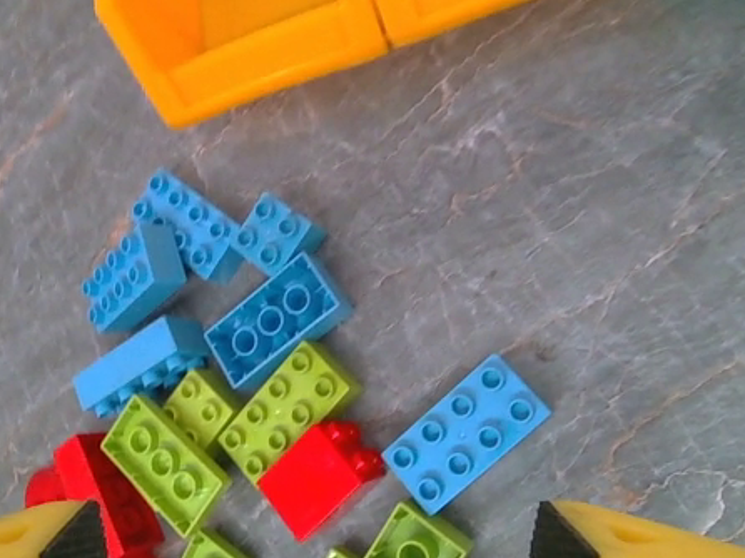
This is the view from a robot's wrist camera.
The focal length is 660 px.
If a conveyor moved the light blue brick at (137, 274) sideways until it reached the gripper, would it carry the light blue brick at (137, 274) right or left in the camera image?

right

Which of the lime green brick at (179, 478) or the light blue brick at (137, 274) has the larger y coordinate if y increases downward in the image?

the lime green brick

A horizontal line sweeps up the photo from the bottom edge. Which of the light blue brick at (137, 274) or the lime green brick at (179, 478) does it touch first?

the lime green brick

